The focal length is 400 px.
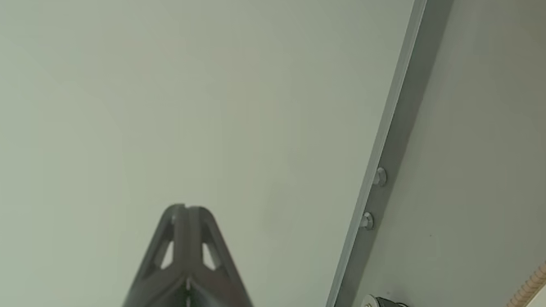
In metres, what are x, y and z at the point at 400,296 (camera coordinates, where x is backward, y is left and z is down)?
(-0.827, -0.239, 0.276)

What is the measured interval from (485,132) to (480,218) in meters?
0.125

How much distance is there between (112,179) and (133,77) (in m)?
0.183

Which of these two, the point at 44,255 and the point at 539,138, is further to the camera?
the point at 44,255

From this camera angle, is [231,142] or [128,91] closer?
[128,91]

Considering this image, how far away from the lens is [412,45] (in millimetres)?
715

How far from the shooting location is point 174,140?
664mm

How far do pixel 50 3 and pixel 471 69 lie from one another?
62.1 centimetres

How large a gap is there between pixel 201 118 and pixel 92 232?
29.5 cm

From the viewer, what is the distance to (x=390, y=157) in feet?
2.847

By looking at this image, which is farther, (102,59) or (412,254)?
(412,254)

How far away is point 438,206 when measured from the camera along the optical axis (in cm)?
74.4

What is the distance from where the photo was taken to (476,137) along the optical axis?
67.4 cm

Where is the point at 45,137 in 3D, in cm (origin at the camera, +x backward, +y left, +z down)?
(-58.5, 36.0, -2.8)

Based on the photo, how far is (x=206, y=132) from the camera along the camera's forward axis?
67.5cm

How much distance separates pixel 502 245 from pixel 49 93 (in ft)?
2.240

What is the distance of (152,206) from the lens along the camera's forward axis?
69.8 centimetres

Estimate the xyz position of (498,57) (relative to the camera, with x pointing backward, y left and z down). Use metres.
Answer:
(-0.641, -0.302, -0.129)

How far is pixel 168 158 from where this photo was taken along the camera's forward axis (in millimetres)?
673

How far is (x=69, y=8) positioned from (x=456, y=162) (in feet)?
2.060

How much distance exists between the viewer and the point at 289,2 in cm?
62.7

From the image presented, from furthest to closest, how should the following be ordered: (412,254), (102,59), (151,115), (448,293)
(412,254) → (448,293) → (151,115) → (102,59)

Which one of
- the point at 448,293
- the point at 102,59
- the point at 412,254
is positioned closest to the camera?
the point at 102,59
